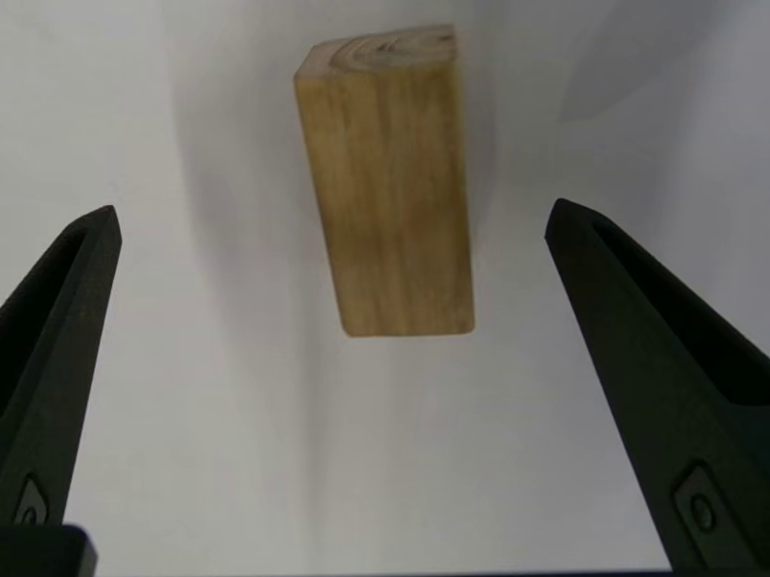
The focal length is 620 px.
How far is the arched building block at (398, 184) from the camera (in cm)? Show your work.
True size ≈ 2.7 cm
Edge pixels: (315, 194), (465, 177)
Apparent size = √((465 - 315)² + (194 - 177)²) = 151 px
Depth = focal length × true size / apparent size = 620 × 2.7 / 151 = 11.1 cm
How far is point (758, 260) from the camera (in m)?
0.142
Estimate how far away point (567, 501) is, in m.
0.195
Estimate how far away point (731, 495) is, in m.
0.072
